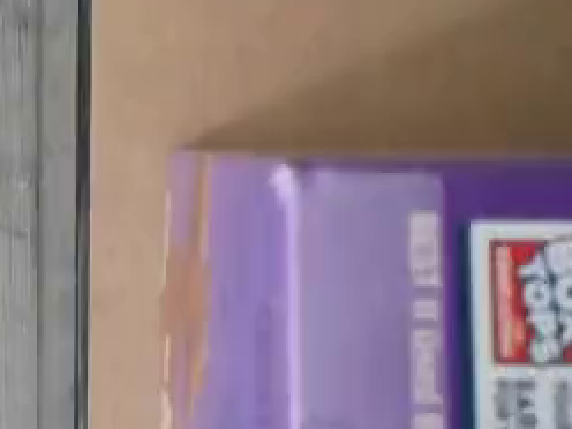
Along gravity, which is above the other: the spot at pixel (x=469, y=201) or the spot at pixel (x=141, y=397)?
The spot at pixel (x=469, y=201)

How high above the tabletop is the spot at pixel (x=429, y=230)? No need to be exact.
20 cm

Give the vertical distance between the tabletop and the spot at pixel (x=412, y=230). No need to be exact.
20 cm

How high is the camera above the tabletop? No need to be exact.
31 cm

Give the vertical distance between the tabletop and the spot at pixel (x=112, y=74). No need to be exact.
0 cm

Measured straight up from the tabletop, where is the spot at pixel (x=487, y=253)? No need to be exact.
20 cm

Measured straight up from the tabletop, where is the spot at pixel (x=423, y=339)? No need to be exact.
20 cm

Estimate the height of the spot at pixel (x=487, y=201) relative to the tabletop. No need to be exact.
20 cm

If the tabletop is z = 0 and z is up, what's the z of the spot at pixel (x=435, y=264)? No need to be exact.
20 cm

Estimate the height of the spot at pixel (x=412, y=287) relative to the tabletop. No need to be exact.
20 cm

